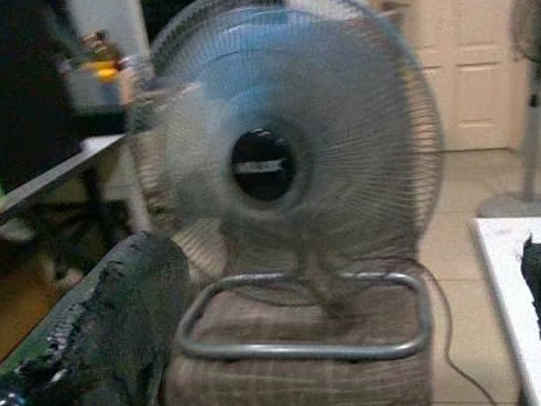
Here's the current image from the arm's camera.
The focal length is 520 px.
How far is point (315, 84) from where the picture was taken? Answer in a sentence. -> In this image, the depth of point (315, 84) is roughly 24.0 inches.
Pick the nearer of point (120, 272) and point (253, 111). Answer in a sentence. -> Looking at point (120, 272) and point (253, 111), what sits nearer the lens is point (120, 272).
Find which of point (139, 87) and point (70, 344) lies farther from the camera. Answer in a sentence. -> Of point (139, 87) and point (70, 344), the one with the larger depth is point (139, 87).
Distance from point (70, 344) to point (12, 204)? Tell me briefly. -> Straight-line distance, point (12, 204) to point (70, 344): 26.6 inches.
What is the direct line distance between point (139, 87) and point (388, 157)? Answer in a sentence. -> From point (139, 87) to point (388, 157) it is 13.4 inches.
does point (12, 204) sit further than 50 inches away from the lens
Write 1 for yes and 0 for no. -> 0
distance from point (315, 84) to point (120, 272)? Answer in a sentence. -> The distance from point (315, 84) to point (120, 272) is 21.8 inches.
